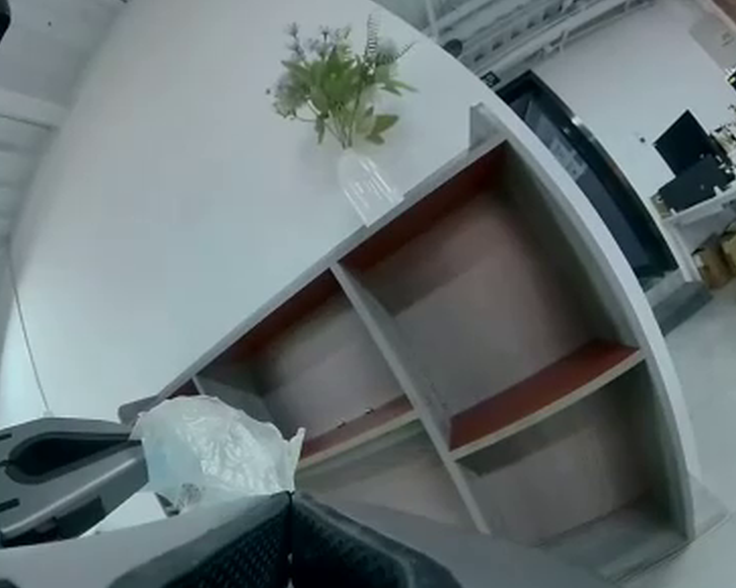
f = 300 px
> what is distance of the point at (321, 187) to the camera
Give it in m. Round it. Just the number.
0.55
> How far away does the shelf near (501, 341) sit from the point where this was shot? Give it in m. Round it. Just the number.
0.46
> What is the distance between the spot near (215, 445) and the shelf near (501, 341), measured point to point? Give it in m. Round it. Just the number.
0.43
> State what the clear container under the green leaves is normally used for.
Holding flowers or plants
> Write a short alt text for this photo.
Gripper holding crumpled plastic near a shelving unit
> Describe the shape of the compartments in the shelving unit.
Rectangular, open-fronted boxes
